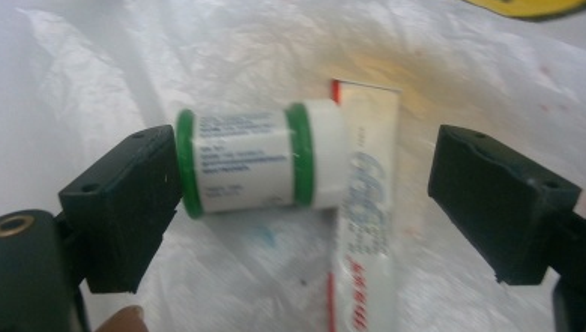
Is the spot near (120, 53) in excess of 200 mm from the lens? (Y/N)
N.
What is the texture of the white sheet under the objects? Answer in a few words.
Wrinkled and crinkly
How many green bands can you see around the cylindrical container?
There are two green bands around it.
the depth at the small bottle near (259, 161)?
Somewhere near 106 mm.
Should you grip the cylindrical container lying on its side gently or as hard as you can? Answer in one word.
Gently
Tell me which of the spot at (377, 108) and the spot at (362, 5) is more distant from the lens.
Probably the spot at (362, 5).
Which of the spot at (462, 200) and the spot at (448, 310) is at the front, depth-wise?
The spot at (462, 200), it seems.
